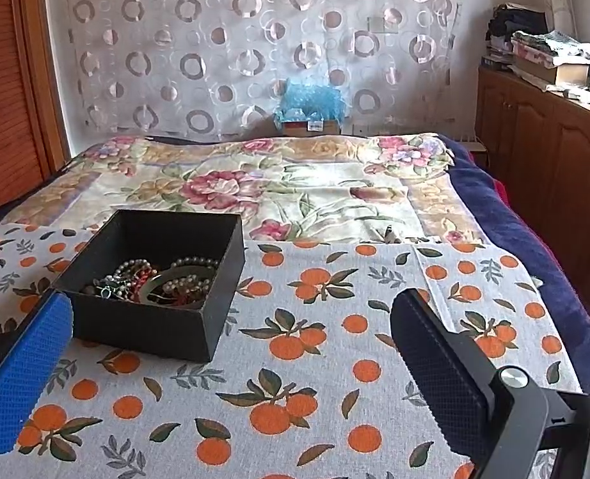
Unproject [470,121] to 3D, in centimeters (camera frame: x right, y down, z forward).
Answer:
(104.5, -64.4, 207.4)

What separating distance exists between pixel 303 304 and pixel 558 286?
703 mm

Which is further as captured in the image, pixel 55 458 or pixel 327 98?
pixel 327 98

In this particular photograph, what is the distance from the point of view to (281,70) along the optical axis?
1993 mm

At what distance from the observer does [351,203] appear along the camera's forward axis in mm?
1087

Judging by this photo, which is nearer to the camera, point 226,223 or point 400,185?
point 226,223

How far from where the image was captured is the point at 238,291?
352mm

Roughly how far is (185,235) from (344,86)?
188.6 cm

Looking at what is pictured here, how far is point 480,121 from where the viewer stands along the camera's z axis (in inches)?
79.79

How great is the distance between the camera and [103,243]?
33.6 cm

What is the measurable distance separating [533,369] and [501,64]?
2020 mm

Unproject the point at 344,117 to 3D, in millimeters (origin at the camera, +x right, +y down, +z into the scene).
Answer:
(276, -641, 2029)

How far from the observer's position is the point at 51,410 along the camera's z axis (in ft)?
0.754

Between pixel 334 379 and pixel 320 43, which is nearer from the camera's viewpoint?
pixel 334 379

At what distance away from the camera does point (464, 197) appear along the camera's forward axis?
3.630 feet

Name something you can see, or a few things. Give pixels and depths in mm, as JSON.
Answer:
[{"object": "box", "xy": [144, 328], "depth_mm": 267}, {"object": "jewelry", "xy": [156, 280], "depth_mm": 328}]

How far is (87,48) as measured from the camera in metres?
1.856

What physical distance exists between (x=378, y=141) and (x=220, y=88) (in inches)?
40.57
